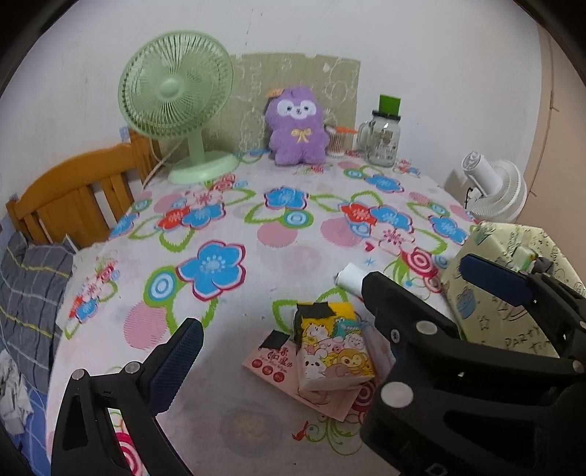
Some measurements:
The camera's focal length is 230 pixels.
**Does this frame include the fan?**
Yes.

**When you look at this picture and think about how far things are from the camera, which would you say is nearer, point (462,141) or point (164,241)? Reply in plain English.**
It looks like point (164,241) is nearer.

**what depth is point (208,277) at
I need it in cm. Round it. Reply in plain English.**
The depth is 24cm.

